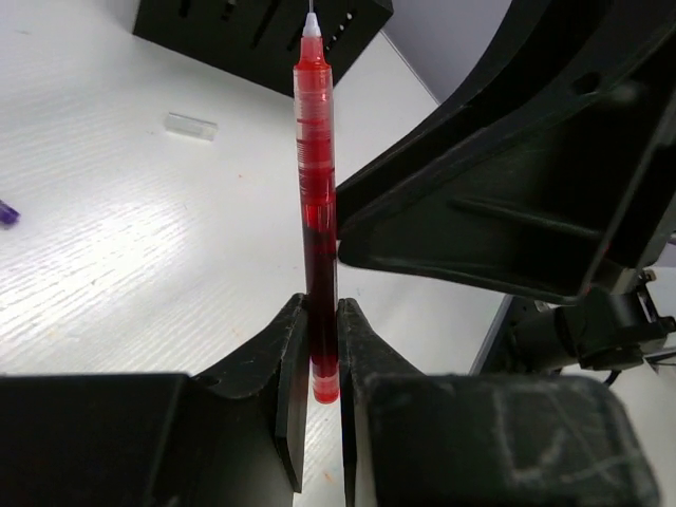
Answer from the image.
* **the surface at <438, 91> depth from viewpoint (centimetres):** 67
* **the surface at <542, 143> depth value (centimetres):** 12
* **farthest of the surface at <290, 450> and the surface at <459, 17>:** surface at <459, 17>
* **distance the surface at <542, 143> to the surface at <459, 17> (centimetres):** 59
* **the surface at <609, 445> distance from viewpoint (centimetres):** 3
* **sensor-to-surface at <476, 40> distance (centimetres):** 61
